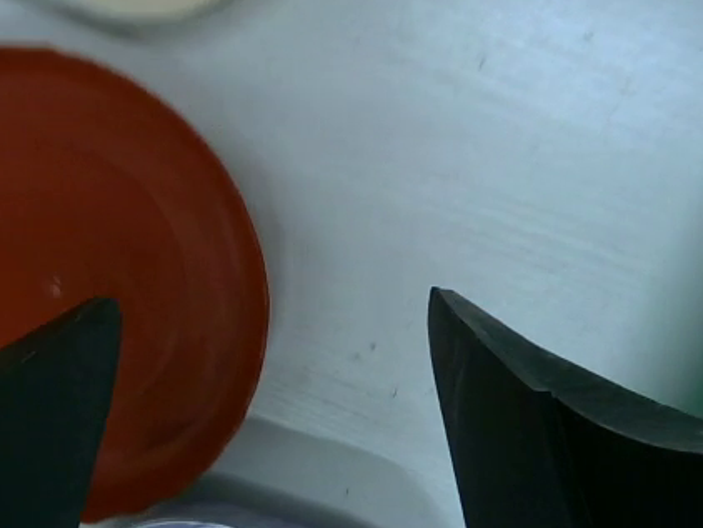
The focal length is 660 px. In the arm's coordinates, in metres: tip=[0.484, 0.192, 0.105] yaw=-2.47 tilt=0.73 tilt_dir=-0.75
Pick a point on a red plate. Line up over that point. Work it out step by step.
Red plate: at (14, 185)
Spot straight below the gripper: (312, 243)
Error right in the picture ≈ -0.108 m
Error up in the picture ≈ 0.020 m
Picture right, in the arm's axes = (cos(yaw), sin(yaw)) = (cos(-2.47), sin(-2.47)) = (-0.783, -0.622)
Picture up, in the arm's axes = (-sin(yaw), cos(yaw)) = (0.622, -0.783)
Move = error right * picture right + error up * picture up = -0.108 * (-0.783, -0.622) + 0.020 * (0.622, -0.783) = (0.097, 0.052) m
Target = tip + move = (0.484, 0.192) + (0.097, 0.052) = (0.581, 0.244) m
Distance to move = sqrt(0.097^2 + 0.052^2) = 0.110 m
Lined up already (within 0.02 m)? 0.110 >= 0.02, so no
